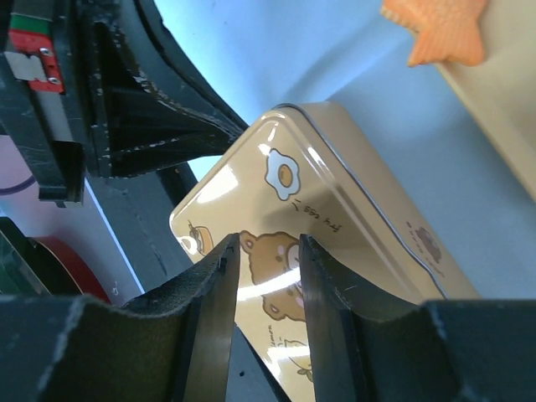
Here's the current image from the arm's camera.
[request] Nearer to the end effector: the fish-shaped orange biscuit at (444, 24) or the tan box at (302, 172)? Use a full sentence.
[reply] Between the tan box at (302, 172) and the fish-shaped orange biscuit at (444, 24), the end effector is closest to the tan box.
